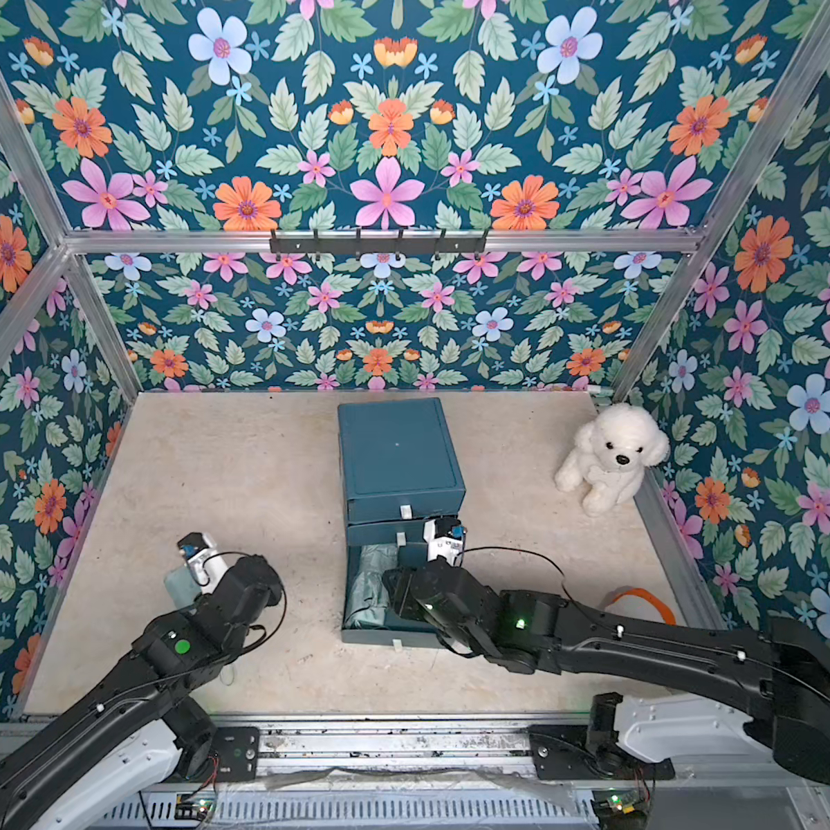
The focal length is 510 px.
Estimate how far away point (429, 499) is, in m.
0.807
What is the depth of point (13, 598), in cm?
84.8
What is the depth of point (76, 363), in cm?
103.8
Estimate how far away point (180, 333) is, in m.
1.141
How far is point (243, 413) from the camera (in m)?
1.190
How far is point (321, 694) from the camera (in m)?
0.811
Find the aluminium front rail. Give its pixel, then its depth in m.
(497, 773), 0.738 m
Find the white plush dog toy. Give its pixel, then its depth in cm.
(613, 453), 90.6 cm
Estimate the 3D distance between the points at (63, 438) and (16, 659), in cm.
40.0
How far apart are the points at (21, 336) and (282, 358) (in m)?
0.514
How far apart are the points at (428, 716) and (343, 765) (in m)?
0.151
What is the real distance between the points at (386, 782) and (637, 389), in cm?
99.8
